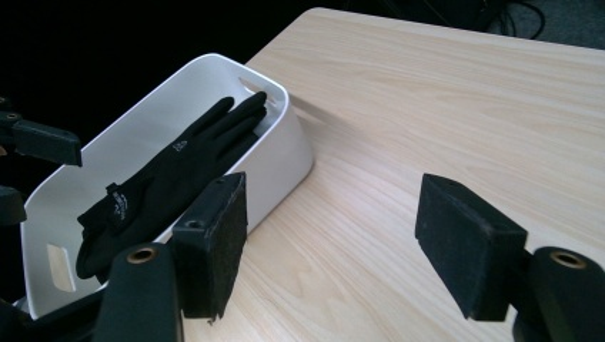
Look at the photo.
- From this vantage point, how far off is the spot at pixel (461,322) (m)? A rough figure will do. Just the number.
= 0.22
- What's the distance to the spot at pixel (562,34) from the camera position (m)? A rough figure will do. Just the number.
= 1.17
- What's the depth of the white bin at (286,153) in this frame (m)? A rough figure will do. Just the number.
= 0.29
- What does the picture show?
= A robot's gripper is open over a light wooden table, next to a white bin with dark gloves in it.
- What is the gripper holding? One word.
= Nothing
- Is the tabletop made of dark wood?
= No, the tabletop has a light wood look.
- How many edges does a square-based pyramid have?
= Eight edges
